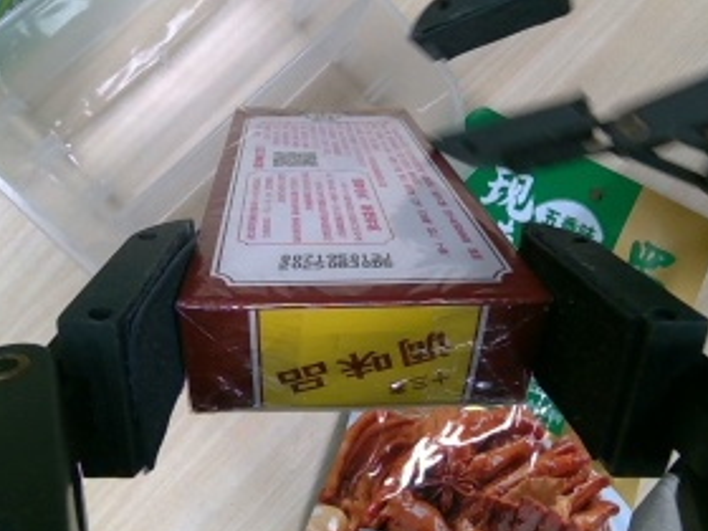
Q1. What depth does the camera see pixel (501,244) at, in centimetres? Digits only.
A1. 9.6

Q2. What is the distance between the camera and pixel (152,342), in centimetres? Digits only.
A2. 7.5

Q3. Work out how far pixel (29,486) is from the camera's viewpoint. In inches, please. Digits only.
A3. 2.0

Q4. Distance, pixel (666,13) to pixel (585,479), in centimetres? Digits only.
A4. 24.8

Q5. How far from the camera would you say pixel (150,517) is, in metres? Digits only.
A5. 0.241

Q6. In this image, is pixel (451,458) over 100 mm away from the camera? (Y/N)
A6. Y

